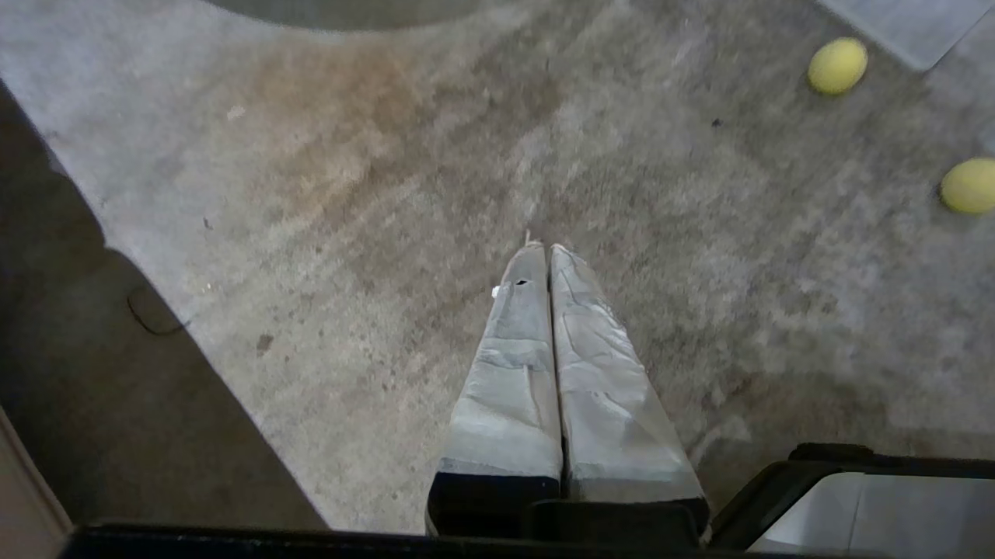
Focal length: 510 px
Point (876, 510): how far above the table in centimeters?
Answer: 25.0
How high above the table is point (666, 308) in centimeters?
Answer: 0.0
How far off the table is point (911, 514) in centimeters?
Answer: 25.1
